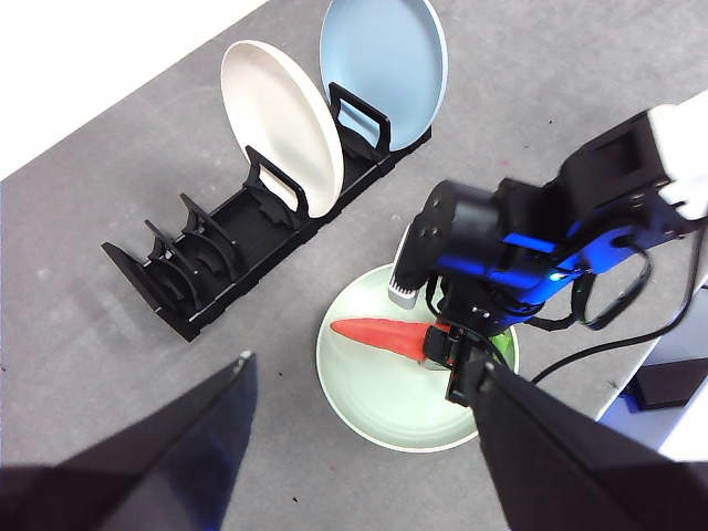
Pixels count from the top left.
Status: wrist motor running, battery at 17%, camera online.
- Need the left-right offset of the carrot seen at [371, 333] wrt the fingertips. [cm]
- Right by 0.9 centimeters
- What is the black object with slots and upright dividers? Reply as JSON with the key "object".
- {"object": "dish rack"}
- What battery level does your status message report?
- My battery is at 17%.
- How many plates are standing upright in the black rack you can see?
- Two plates are standing in the rack.
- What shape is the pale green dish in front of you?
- Round, like a circle.
